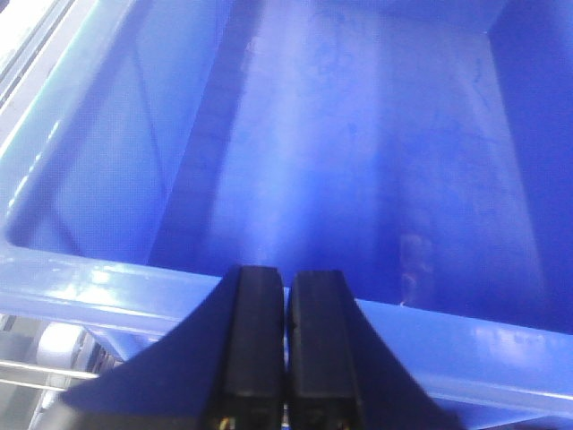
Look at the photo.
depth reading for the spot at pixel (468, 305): 33.8 cm.
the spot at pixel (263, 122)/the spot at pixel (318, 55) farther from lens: The spot at pixel (318, 55).
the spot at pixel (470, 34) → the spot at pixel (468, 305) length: 35.9 cm.
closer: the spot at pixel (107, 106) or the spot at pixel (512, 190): The spot at pixel (107, 106).
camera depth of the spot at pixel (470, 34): 54.4 cm.
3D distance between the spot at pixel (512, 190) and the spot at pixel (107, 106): 35.9 cm.
